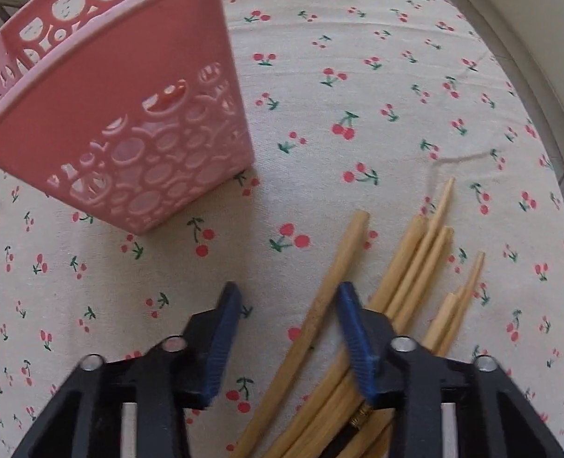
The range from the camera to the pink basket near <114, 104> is 0.054m.
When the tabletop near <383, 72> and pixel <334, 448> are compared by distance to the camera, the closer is pixel <334, 448>.
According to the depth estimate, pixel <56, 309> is 0.123m from the camera.
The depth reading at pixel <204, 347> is 0.082m.
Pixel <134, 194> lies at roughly 0.093m from the camera.
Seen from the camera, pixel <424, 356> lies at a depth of 0.072m.
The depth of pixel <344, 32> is 0.156m.
